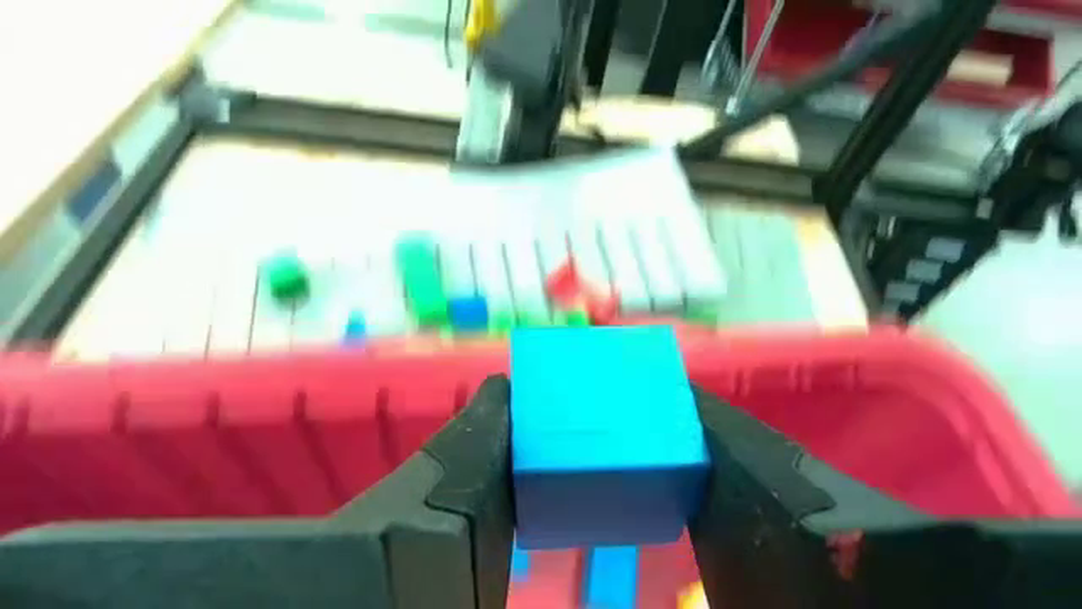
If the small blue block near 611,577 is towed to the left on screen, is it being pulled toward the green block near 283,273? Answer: Yes
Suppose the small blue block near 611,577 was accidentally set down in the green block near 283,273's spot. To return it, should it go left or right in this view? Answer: Right
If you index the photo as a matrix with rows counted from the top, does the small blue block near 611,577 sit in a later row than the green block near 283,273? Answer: Yes
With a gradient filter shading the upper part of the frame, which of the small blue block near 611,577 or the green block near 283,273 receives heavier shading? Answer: The green block
